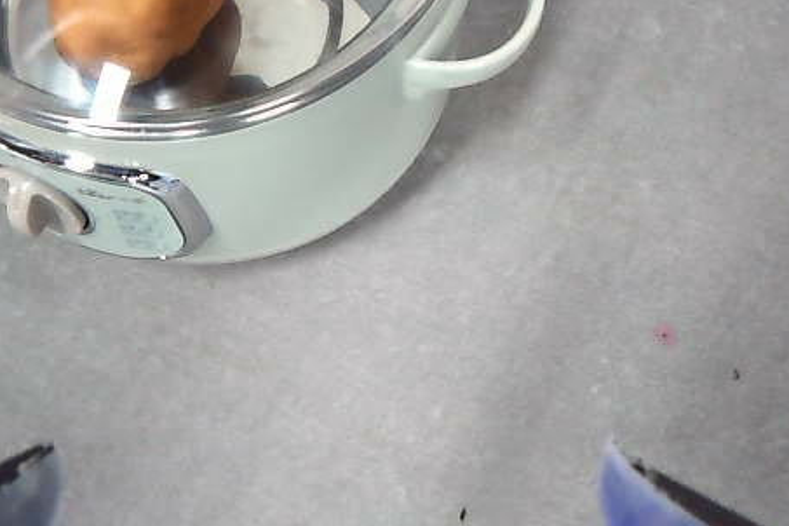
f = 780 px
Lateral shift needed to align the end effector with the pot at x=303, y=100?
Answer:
0.014m left
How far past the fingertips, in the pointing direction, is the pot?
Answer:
0.167m
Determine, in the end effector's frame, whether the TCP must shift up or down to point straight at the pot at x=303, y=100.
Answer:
up
